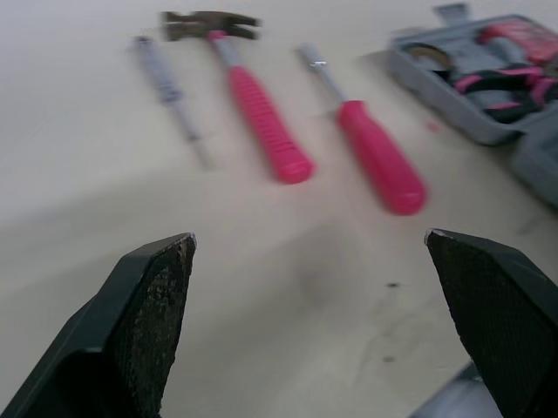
Question: Guess how far the spot at column 387, row 128 is from the lens.
A) 27 in
B) 9 in
C) 15 in
D) 5 in
Answer: B

Question: What's the distance to the tools at column 252, row 105 from the camera position?
A) 12 in
B) 8 in
Answer: B

Question: Let me know the depth of the spot at column 142, row 40.
A) 12 in
B) 6 in
C) 9 in
Answer: C

